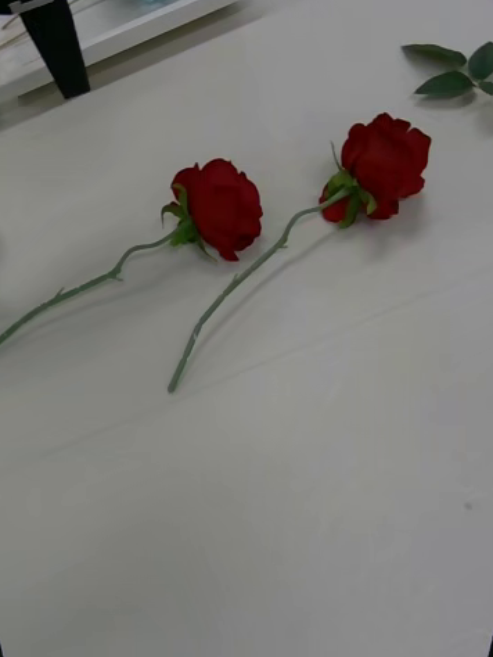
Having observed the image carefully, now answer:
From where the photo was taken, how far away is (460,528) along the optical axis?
1.218 ft

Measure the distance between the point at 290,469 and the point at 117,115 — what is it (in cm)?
46.3

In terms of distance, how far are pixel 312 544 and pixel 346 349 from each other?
0.16 m

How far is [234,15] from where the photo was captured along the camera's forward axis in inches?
27.51

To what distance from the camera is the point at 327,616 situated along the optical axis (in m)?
0.36

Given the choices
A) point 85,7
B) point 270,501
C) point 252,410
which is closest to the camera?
point 270,501

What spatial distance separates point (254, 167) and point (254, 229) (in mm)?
101

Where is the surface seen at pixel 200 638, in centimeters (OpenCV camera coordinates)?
(-3.2, 21.7, 36.2)

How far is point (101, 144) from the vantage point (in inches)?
24.65

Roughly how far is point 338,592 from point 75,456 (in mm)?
235

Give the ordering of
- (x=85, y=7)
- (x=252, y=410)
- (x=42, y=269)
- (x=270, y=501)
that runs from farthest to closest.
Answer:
(x=85, y=7) → (x=42, y=269) → (x=252, y=410) → (x=270, y=501)

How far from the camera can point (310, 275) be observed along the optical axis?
19.46 inches

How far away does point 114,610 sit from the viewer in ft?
1.25

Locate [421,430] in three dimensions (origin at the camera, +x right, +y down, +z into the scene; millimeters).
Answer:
(133, 77, 410)

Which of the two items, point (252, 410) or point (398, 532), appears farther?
point (252, 410)

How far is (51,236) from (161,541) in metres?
0.34

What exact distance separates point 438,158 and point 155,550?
43.6 centimetres

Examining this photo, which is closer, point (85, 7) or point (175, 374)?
point (175, 374)

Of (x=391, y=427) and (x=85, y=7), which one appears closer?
(x=391, y=427)

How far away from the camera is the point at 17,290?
54.4 cm

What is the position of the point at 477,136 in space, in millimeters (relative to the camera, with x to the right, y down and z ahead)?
(221, -183, 541)

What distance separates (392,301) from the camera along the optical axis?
18.43 inches

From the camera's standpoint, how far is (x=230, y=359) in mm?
466
